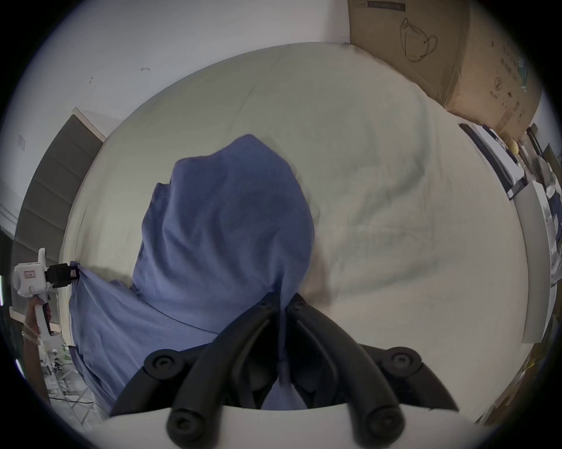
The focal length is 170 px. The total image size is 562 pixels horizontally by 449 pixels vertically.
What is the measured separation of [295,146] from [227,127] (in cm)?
10.6

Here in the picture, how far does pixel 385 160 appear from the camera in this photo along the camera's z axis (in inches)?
5.33

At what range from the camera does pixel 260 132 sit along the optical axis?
0.574 feet

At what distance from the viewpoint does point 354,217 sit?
0.122 m

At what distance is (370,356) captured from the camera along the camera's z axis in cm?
4.8

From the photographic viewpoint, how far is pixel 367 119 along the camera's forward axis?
0.158m

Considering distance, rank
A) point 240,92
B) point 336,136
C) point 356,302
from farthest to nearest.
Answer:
point 240,92 > point 336,136 > point 356,302

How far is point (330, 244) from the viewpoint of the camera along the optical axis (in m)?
0.119

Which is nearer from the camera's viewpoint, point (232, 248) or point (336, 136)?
point (232, 248)

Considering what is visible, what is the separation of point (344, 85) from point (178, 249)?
0.328 meters

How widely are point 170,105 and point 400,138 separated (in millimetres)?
526

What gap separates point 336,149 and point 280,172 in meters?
0.061

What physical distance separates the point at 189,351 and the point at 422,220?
0.182 metres

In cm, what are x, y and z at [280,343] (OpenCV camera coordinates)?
(0.0, 7.0, 8.2)

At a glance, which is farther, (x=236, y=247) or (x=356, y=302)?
(x=236, y=247)

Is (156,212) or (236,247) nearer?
(236,247)

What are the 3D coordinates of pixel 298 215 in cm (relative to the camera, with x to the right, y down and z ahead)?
(1.4, -0.8, 13.0)

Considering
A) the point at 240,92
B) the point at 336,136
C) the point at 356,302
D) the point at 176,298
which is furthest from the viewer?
the point at 240,92

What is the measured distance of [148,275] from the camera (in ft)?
0.461

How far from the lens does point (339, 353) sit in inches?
1.89

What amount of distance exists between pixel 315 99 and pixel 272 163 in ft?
0.442

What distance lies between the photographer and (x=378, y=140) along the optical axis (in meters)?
0.145

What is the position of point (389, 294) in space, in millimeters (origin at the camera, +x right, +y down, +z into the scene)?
(80, 51, 98)
